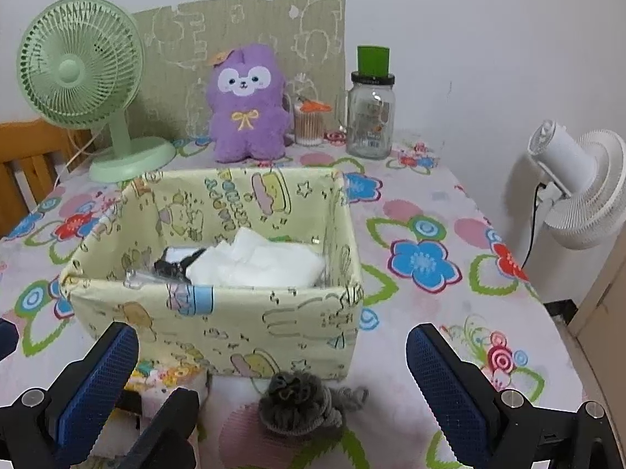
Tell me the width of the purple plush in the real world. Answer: 0.125 metres.
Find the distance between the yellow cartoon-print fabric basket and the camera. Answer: 0.192 metres.
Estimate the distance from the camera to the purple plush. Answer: 0.519 metres.
